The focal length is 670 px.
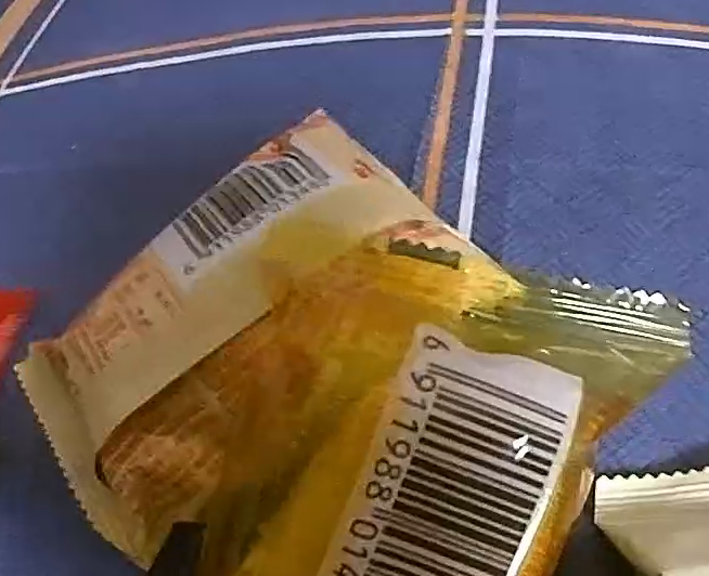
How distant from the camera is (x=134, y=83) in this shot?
0.222 m

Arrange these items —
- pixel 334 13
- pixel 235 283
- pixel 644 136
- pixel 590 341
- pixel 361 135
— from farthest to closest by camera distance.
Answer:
1. pixel 334 13
2. pixel 361 135
3. pixel 644 136
4. pixel 235 283
5. pixel 590 341

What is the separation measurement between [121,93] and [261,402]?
0.532 feet

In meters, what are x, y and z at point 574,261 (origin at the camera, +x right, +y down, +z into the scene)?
(0.050, -0.007, 0.146)

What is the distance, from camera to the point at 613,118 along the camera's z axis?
163 millimetres

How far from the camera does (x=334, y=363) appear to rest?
0.321 ft

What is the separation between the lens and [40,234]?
0.642ft

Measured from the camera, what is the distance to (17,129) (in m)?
0.231

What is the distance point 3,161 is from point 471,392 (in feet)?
0.685

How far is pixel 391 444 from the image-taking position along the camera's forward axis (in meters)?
0.089

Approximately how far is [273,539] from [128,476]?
0.121 feet

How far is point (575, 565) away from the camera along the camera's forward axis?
0.088m

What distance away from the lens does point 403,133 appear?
0.177 m

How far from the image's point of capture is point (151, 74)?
0.222 meters

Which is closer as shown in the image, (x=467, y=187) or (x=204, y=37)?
(x=467, y=187)

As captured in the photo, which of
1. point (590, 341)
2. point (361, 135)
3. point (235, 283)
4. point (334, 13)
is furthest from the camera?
point (334, 13)

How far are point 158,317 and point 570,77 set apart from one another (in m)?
0.128

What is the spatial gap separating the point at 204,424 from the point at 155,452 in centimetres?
1.1

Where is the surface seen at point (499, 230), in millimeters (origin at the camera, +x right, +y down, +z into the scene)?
(34, -14, 155)

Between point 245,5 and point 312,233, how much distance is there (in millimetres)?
145

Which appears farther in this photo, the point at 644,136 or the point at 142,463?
the point at 644,136

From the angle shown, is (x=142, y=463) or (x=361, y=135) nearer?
(x=142, y=463)

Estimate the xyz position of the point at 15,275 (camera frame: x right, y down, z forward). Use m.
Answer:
(-0.106, -0.006, 0.190)
